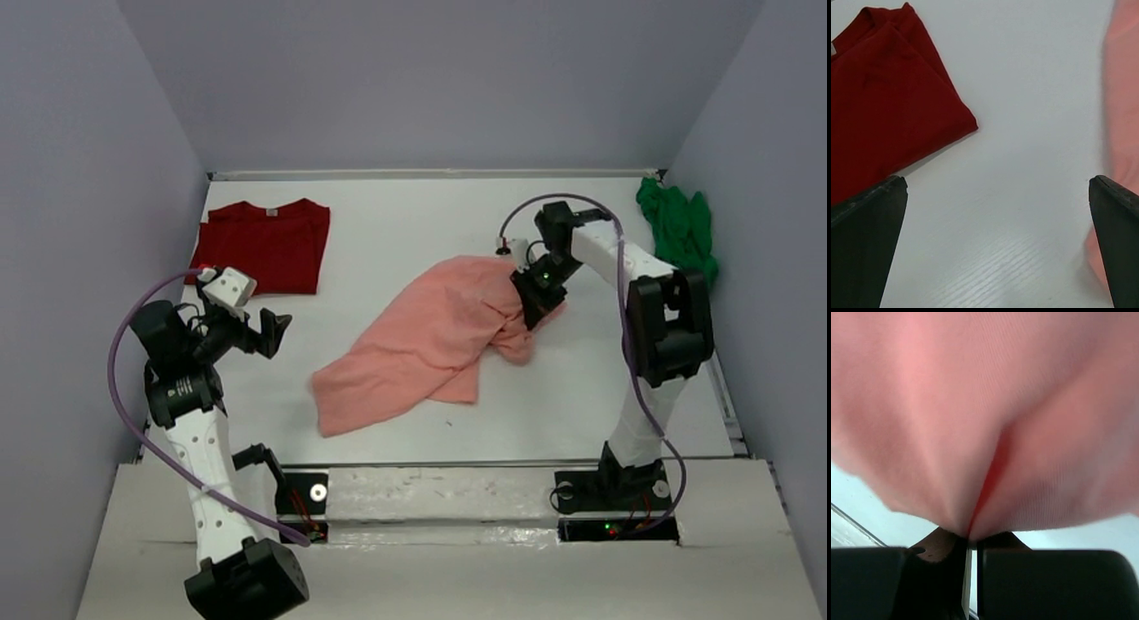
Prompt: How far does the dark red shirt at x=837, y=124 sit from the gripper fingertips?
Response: I'd put it at 32.1 centimetres.

